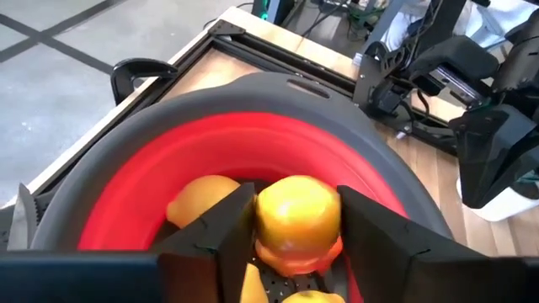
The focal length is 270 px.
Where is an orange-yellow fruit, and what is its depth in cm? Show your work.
Position in the image: (208, 188)
Edges: (167, 219), (224, 176)
Span in pixels = √((224 − 167)² + (219 − 176)²) = 71 px
True span ≈ 4.4 cm
Distance from the camera = focal length × true span / span in pixels = 270 × 4.4 / 71 = 16.7 cm
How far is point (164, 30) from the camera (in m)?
1.85
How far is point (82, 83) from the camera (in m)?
1.43
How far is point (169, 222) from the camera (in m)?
0.17
